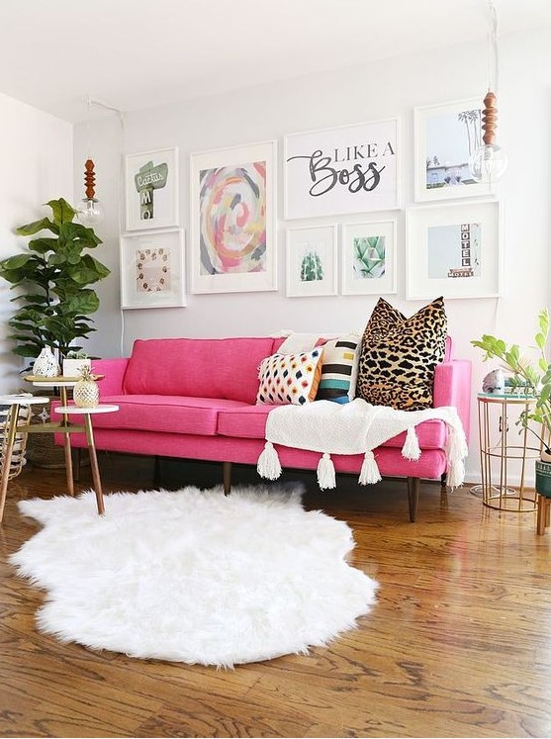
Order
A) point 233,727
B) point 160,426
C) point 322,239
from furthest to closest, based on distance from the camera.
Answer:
1. point 322,239
2. point 160,426
3. point 233,727

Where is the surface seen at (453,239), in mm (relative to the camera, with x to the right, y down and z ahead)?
(1051, -765, 3723)

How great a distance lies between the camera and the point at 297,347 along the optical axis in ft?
12.1

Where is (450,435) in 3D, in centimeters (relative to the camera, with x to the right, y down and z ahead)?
(78, 30, 282)

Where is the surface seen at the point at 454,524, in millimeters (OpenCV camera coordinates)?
(789, 684, 2777)

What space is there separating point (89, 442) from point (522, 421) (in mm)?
2091

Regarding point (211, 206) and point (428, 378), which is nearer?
point (428, 378)

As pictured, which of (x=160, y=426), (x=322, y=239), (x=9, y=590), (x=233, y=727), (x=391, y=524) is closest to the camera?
(x=233, y=727)

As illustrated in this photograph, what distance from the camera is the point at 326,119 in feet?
13.4

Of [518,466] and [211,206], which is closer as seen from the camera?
[518,466]

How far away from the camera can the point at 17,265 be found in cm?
418

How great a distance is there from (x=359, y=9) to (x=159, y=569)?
116 inches

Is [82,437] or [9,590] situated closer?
[9,590]

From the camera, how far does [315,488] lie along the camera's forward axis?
3.47 m

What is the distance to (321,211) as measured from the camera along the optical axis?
407 centimetres

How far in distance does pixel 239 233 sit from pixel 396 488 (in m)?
2.02

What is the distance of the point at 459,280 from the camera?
3.71m

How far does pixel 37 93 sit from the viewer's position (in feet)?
14.5

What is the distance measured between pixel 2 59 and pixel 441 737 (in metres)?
4.26

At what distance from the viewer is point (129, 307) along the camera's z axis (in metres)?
4.75

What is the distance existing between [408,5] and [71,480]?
3.02 metres

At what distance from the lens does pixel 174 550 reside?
229cm

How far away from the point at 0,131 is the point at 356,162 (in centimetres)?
248
